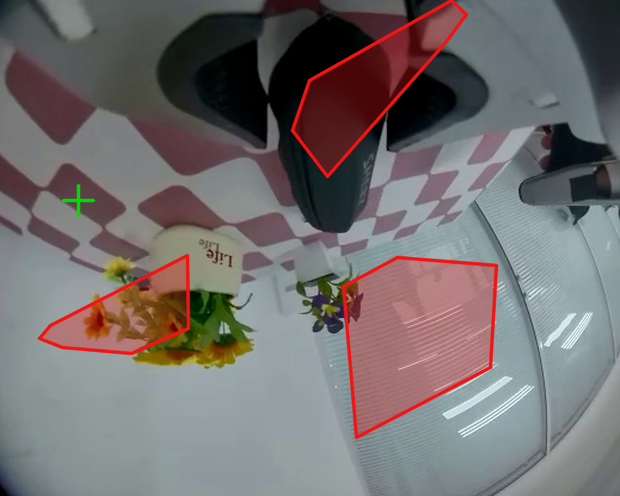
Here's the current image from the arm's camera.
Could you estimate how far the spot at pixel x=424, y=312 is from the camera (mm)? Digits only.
699
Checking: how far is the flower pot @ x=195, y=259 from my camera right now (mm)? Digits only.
188
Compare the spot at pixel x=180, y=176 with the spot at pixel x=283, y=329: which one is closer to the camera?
spot at pixel x=180, y=176
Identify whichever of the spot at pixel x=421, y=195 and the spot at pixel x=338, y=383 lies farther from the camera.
spot at pixel x=338, y=383
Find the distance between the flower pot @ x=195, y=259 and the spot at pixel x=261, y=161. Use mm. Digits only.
129
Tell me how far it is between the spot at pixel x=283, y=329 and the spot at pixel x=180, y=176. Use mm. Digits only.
774
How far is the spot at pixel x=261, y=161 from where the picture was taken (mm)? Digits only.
146
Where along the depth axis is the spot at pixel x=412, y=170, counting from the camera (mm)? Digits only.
194
